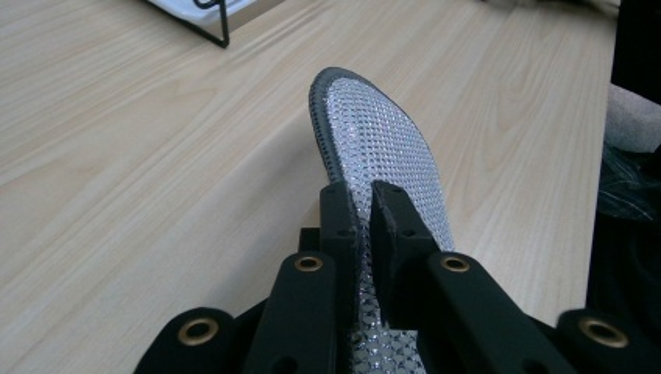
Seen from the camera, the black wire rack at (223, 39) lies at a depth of 229 millimeters.
